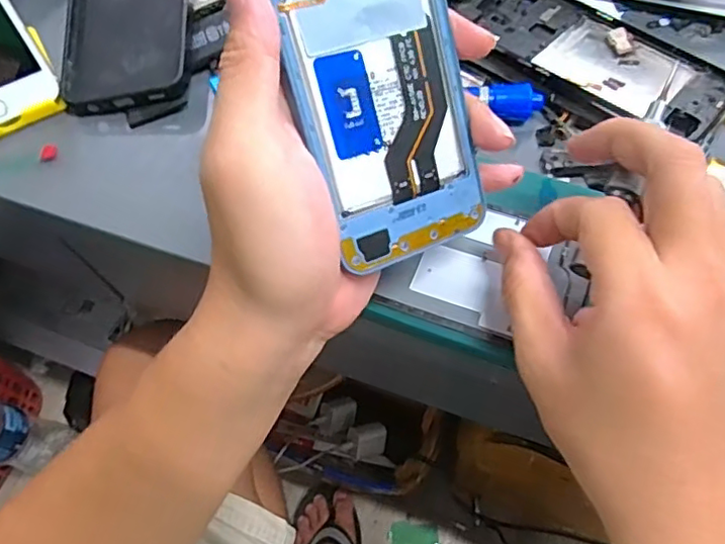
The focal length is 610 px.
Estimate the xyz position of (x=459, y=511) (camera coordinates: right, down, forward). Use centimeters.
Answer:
(15.3, 37.4, 92.9)

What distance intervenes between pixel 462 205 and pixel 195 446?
15.9 cm

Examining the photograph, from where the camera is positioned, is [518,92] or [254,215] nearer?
[254,215]

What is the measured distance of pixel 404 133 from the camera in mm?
254

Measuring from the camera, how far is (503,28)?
1.266 ft

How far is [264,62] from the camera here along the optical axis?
214mm

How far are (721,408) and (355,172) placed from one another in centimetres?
18.7

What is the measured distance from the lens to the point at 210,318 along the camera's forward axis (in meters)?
0.248

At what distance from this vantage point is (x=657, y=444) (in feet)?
0.669

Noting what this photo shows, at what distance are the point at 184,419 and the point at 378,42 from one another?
0.569 ft

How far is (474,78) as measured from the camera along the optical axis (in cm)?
37.8

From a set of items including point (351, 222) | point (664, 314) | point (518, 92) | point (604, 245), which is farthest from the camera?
point (518, 92)

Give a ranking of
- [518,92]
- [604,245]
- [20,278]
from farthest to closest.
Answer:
[20,278], [518,92], [604,245]

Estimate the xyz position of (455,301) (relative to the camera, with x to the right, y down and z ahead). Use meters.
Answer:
(0.046, 0.015, 0.298)

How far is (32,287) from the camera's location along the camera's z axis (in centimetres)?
100.5

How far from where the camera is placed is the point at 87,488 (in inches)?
11.14

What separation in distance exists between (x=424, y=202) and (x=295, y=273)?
0.072 metres

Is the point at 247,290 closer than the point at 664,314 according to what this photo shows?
No

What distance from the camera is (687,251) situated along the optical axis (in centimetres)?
21.3

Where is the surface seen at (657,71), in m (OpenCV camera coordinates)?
(0.179, -0.121, 0.364)

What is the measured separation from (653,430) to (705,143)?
0.689 ft

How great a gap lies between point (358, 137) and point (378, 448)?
1.979 feet

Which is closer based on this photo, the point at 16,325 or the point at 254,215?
the point at 254,215
